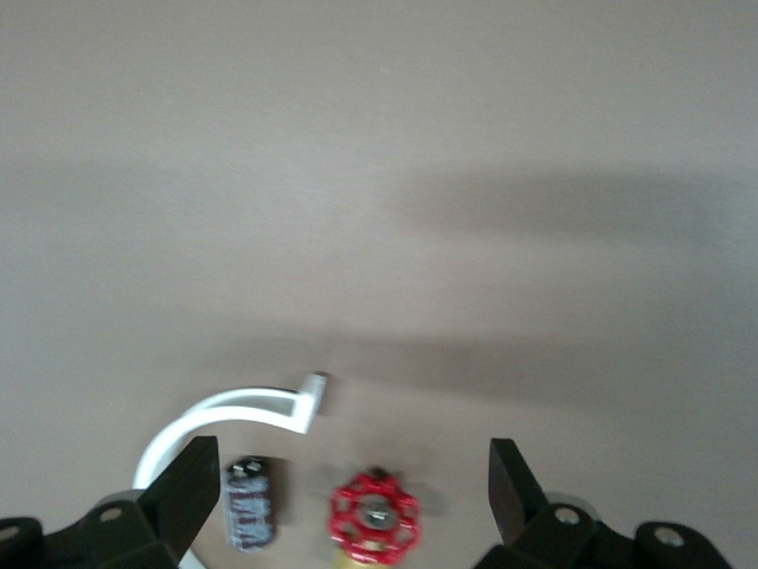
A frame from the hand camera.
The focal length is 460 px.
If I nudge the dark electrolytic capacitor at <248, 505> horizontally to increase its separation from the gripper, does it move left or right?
left
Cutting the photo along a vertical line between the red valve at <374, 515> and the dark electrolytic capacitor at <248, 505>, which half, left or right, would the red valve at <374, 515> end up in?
right
